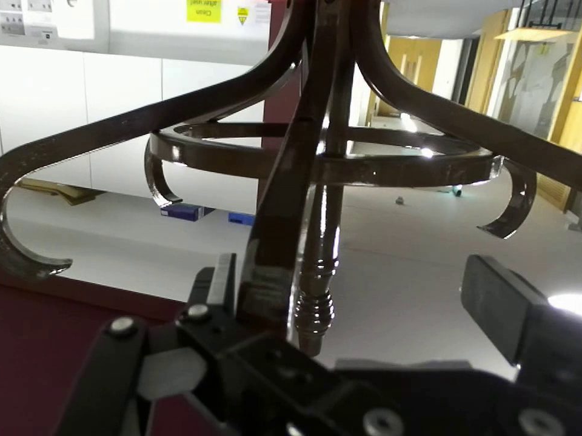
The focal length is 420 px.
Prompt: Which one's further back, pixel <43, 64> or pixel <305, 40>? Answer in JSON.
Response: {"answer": "pixel <43, 64>"}

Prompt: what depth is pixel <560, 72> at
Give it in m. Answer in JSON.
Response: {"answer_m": 6.38}

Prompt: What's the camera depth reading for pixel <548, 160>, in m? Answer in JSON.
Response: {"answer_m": 0.25}

